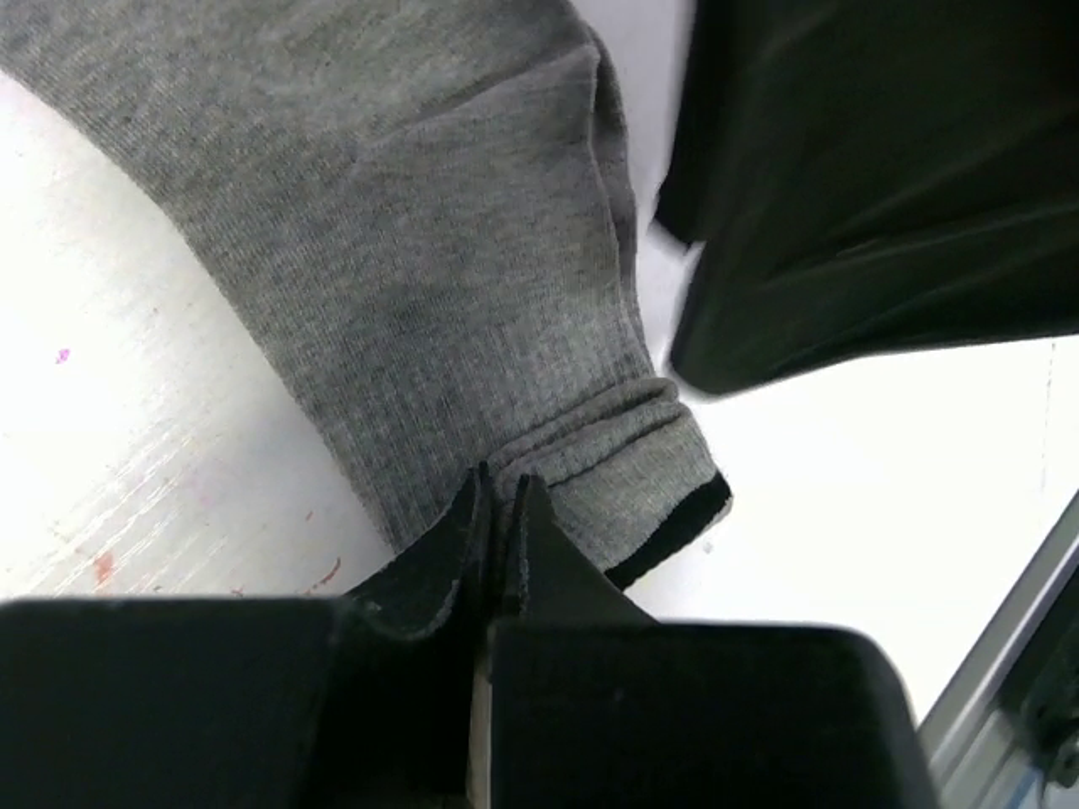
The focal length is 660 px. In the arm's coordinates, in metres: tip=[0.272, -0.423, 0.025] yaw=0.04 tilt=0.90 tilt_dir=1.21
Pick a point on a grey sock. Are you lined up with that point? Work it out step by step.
Grey sock: at (457, 221)
Going straight down, the gripper lands at: (489, 477)
Error right in the picture ≈ -0.011 m
Error up in the picture ≈ 0.059 m
Picture right, in the arm's axes = (cos(yaw), sin(yaw)) = (cos(0.04), sin(0.04)) = (0.999, 0.040)
Picture up, in the arm's axes = (-sin(yaw), cos(yaw)) = (-0.040, 0.999)
Move = error right × picture right + error up × picture up = -0.011 × (0.999, 0.040) + 0.059 × (-0.040, 0.999) = (-0.013, 0.059) m
Goal = tip + move = (0.272, -0.423) + (-0.013, 0.059) = (0.259, -0.364) m
Length of the move = √((-0.013)² + 0.059²) = 0.060 m
Lined up (within 0.02 m)? 0.060 ≥ 0.02, so no
